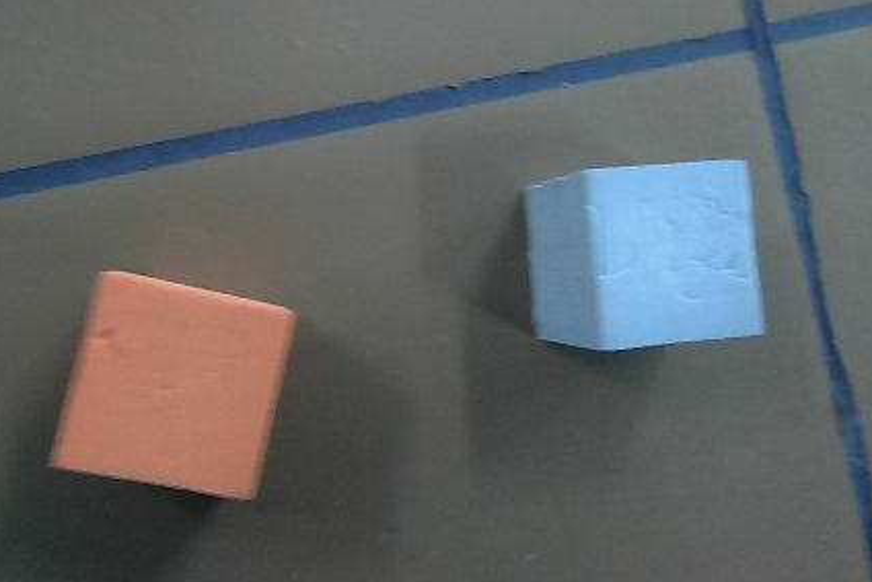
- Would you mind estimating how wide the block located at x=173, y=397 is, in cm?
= 6.4
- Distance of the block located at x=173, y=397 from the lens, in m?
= 0.301
